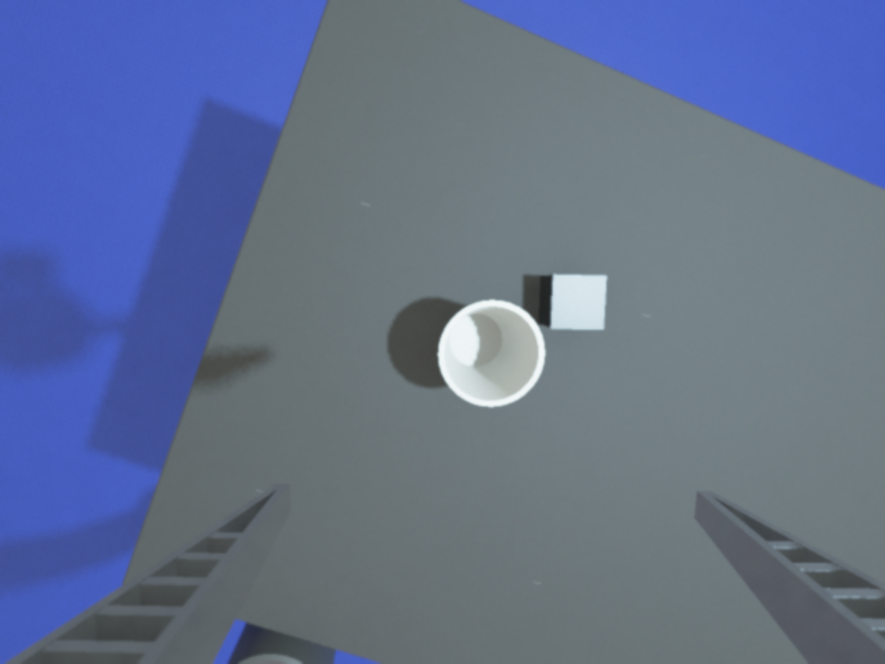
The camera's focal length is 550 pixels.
Looking down the gripper's axis, the fingertips are behind the cup by 32.2 cm.
Distance from the fingertips to the block: 30.5 cm.
Pointing the TCP at point (x=248, y=238) means moving it in the image up.
From where the picture was taken, point (x=248, y=238) is about 41.7 cm away.
With respect to the fingers, point (x=299, y=372) is located on the left.
In the end effector's frame, point (x=468, y=255)'s up/down displacement from the approach line is 4.2 cm up.
To be in line with point (x=248, y=238), the fingertips should slide 16.2 cm left.
The approach-axis offset between the TCP and point (x=299, y=372) is 31.3 cm.
